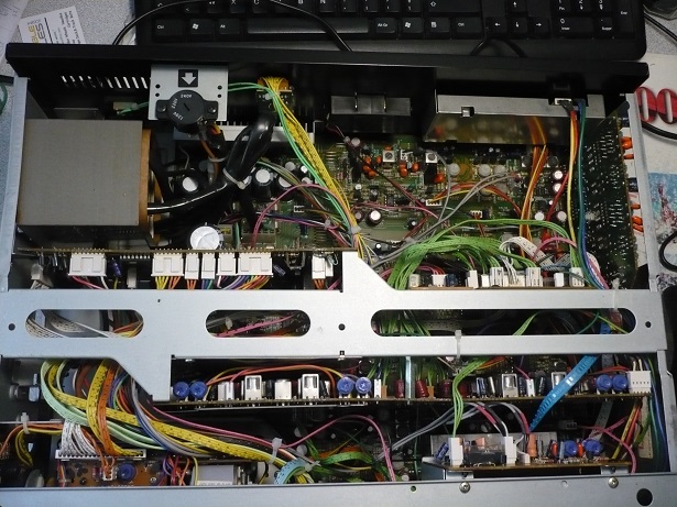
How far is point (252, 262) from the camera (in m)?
0.42
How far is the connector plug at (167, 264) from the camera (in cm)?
42.9
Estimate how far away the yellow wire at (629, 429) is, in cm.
48.5
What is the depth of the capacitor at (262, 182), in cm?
55.0
